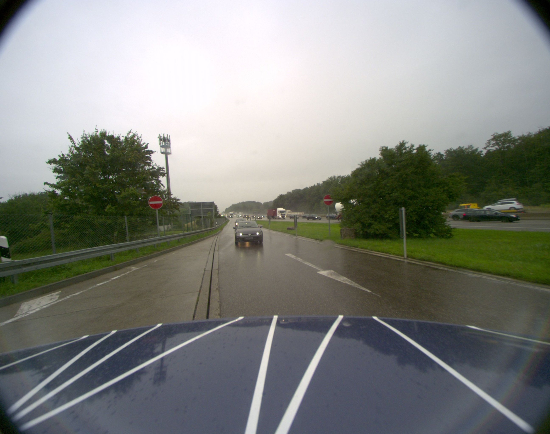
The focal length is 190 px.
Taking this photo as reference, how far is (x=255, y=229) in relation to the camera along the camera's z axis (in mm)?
12258

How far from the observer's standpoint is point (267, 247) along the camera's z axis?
11.2 m

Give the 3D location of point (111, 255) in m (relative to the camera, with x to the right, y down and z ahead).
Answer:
(-5.77, 1.27, 6.76)

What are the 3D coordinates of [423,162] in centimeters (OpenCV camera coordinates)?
(723, -276, 945)

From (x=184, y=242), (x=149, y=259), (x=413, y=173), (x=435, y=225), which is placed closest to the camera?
(x=149, y=259)

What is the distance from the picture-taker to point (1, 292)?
4513 mm

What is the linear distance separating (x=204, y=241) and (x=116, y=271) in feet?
28.6

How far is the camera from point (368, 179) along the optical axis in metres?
11.2

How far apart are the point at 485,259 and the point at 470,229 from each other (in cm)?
1211

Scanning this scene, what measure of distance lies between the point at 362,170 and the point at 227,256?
8.57 meters

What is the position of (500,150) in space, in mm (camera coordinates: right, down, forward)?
(75896, -23135, 65451)

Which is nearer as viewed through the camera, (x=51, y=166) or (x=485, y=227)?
(x=51, y=166)

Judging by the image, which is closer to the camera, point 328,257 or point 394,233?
point 328,257

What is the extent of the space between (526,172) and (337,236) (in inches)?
3822

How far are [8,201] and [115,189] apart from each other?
77020 mm

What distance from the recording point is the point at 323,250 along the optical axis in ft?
30.6

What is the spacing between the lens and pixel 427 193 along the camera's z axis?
958 centimetres

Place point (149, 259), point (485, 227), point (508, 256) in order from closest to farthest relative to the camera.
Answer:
point (508, 256), point (149, 259), point (485, 227)

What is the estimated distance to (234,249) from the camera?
36.0 feet

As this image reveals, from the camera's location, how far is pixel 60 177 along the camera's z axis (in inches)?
544

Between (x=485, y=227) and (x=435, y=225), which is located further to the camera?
(x=485, y=227)

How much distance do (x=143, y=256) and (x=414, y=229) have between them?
13.4m

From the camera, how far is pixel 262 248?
10.6 meters
